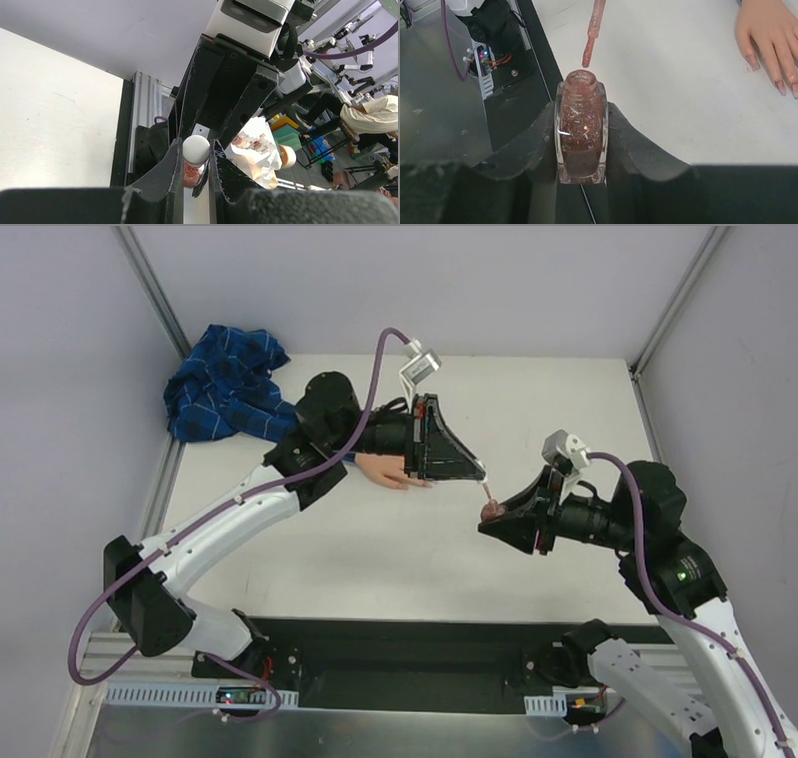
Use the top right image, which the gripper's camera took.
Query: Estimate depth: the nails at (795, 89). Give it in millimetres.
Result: About 421 mm
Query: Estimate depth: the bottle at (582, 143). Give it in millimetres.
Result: About 110 mm
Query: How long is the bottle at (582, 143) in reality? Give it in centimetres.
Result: About 4.7 cm
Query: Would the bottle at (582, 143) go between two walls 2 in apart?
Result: Yes
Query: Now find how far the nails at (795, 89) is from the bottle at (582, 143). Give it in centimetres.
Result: About 43.4 cm
